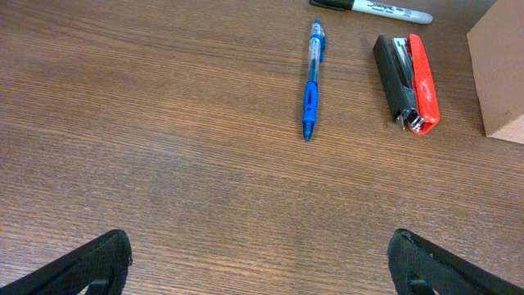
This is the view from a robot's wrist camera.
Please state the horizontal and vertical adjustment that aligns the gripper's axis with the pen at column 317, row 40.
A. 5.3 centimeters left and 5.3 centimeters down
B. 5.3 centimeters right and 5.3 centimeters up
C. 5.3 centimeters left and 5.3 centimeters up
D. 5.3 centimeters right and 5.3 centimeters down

B

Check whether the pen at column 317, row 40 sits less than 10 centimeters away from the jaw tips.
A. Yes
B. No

B

